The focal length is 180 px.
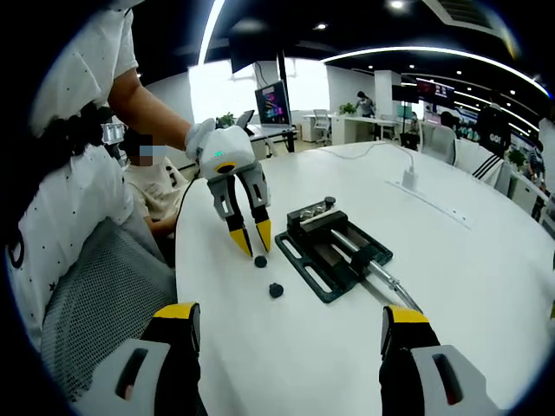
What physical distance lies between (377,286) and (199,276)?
10.24 inches

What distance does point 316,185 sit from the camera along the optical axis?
48.1 centimetres

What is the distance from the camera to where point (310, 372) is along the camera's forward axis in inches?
5.40

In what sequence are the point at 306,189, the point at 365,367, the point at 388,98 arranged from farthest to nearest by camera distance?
the point at 388,98
the point at 306,189
the point at 365,367

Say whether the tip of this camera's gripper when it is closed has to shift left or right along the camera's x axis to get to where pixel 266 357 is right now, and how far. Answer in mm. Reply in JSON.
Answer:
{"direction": "left", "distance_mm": 24}

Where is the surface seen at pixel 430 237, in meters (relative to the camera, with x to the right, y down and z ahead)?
(0.274, 0.034, 0.268)

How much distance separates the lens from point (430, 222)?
304 millimetres

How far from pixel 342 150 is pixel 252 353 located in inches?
33.04

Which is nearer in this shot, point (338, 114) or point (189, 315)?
point (189, 315)

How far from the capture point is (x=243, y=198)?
1.502ft

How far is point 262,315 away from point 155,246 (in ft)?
0.917

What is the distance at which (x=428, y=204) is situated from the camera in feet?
1.170

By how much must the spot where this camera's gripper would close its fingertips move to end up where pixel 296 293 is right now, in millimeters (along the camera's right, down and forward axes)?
(10, 32, 98)

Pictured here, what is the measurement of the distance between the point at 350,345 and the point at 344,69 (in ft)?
19.211

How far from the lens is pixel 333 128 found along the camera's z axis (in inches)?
128.38

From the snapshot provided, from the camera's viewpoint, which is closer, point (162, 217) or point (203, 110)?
point (162, 217)

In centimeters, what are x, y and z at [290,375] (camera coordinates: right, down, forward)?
(0.5, 15.6, 13.5)

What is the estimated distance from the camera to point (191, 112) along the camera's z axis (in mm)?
3175

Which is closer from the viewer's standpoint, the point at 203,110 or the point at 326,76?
the point at 203,110

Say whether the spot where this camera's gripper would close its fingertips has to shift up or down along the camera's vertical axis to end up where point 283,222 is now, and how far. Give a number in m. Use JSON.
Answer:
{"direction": "up", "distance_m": 0.057}

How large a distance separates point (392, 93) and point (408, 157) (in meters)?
2.912

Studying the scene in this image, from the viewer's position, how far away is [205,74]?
9.289 feet

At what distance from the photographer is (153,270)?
0.767ft

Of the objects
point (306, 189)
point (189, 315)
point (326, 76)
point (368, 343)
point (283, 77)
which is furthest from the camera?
point (326, 76)

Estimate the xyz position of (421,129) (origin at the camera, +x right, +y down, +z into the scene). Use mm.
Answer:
(1428, -952, 1374)

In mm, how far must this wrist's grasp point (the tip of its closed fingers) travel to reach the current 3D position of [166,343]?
90

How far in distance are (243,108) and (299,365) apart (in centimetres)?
453.2
